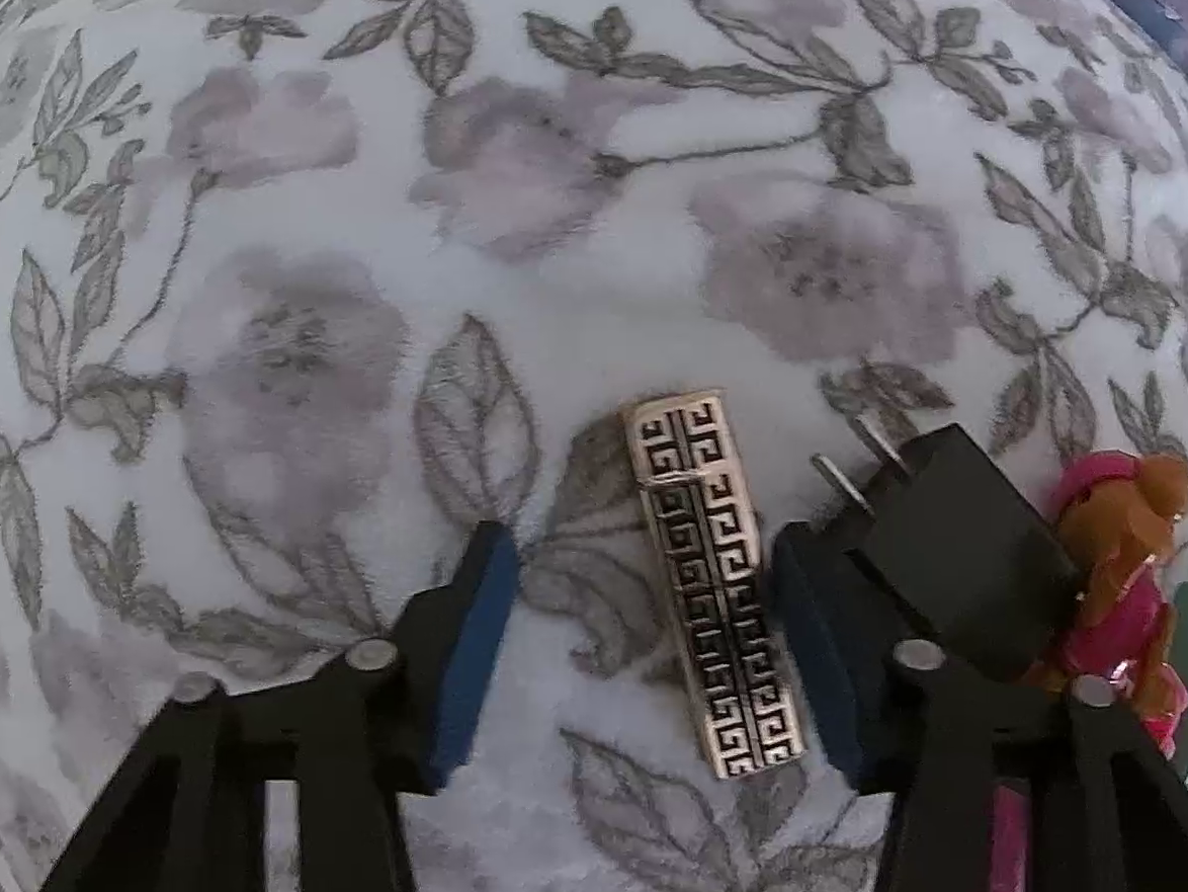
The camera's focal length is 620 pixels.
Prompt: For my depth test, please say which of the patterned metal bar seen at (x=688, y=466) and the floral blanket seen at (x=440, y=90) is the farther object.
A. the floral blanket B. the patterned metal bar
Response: A.

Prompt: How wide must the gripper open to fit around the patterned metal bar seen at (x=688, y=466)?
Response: 0.018 m

